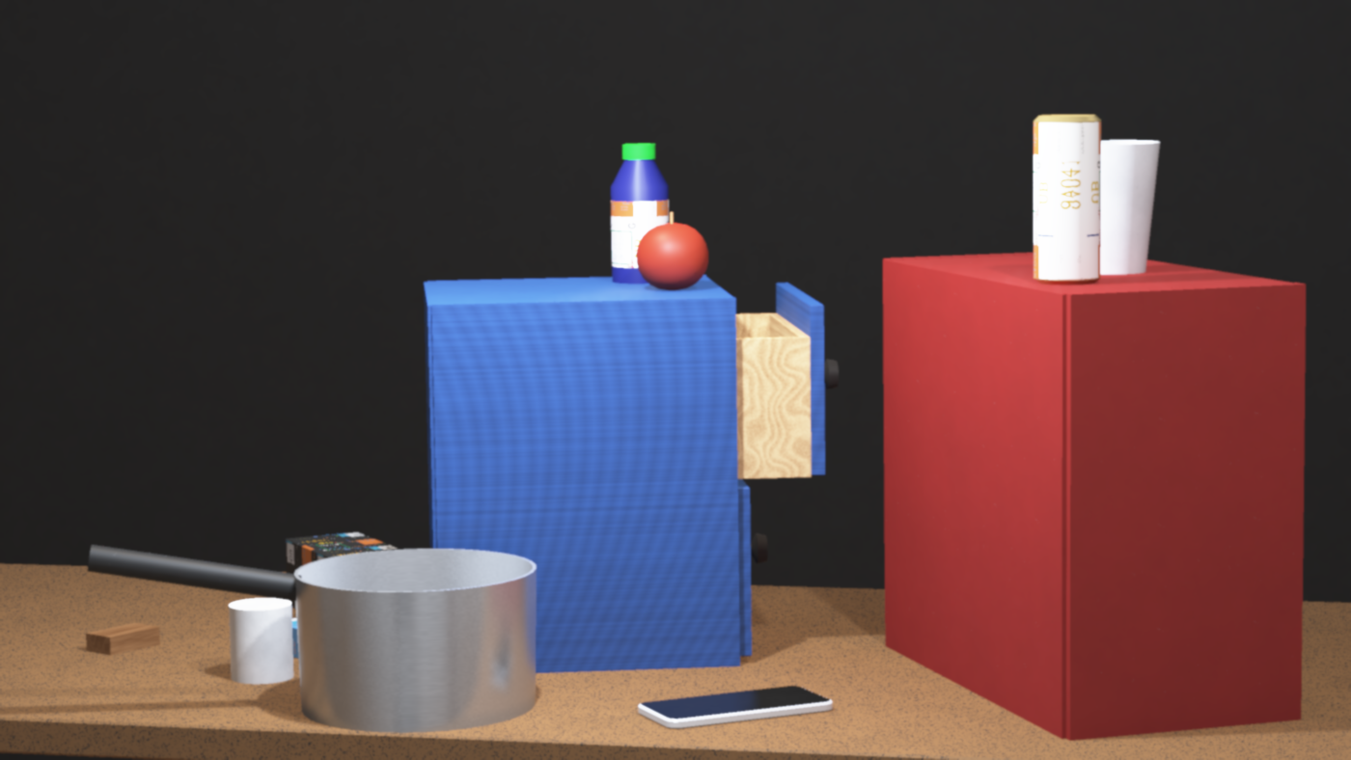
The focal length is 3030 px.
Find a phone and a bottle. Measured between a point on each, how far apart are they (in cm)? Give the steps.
Phone: at (734, 707), depth ~ 246.3 cm
Bottle: at (635, 208), depth ~ 277.4 cm
Offset across the image ~ 43.2 cm
Depth offset = 277.4 - 246.3 = 31.1 cm
Straight-line distance = sqrt(offset across the image**2 + depth offset**2) = sqrt(43.2**2 + 31.1**2) = 53.2 cm
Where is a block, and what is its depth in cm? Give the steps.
Pixel: (123, 638)
Opposite edges: (87, 646), (158, 631)
Size in the image = sqrt((158 - 87)**2 + (646 - 631)**2) = 73 px
True size ~ 6.6 cm
Distance from the camera = focal length * true size / size in the image = 3030 * 6.6 / 73 = 273.9 cm
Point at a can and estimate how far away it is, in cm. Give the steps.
Pixel: (1067, 200)
Opposite edges: (1067, 115), (1067, 284)
Size in the image = 284 - 115 = 169 px
True size ~ 13.4 cm
Distance from the camera = focal length * true size / size in the image = 3030 * 13.4 / 169 = 240.2 cm
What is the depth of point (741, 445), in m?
2.646
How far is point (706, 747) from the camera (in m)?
2.366
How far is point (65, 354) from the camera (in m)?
5.369
